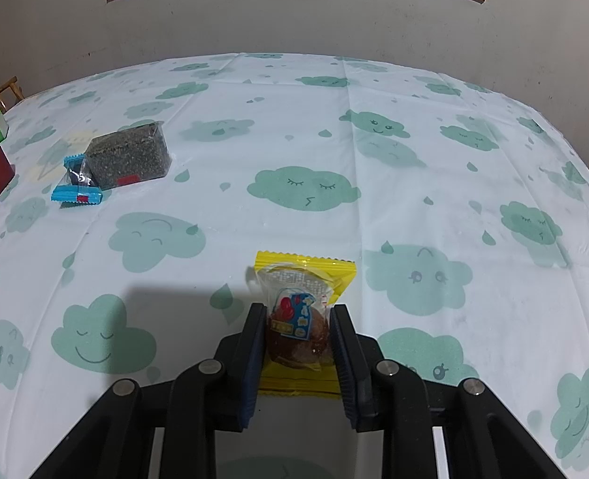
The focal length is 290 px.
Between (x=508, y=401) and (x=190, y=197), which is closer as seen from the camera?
(x=508, y=401)

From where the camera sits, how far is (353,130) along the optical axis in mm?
239

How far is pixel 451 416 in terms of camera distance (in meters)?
0.062

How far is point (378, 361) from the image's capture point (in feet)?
0.261

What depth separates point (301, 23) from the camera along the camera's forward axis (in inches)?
33.41

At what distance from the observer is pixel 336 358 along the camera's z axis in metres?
0.094

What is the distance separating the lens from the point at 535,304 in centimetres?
13.0

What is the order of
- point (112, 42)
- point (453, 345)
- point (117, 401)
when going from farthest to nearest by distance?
1. point (112, 42)
2. point (453, 345)
3. point (117, 401)

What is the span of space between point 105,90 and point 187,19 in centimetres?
80.2

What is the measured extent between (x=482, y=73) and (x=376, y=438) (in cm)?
129.9

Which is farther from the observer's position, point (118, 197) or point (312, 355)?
point (118, 197)

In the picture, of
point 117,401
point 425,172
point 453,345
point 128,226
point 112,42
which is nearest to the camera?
point 117,401

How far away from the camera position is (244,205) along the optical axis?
0.178 m

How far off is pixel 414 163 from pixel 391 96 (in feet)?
0.472

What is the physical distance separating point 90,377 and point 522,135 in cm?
48.5

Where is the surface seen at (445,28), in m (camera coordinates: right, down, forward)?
(0.570, -0.793, 0.758)

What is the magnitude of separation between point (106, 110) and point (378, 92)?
35.1 centimetres

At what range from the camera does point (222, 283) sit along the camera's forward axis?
142mm

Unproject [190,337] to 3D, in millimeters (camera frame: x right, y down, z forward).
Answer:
(-48, 46, 123)

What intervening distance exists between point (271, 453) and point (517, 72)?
1425 mm

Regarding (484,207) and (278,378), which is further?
(484,207)

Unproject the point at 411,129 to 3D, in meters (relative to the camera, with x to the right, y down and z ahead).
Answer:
(0.114, -0.107, 0.250)

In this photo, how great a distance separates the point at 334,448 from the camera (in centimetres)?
9.3
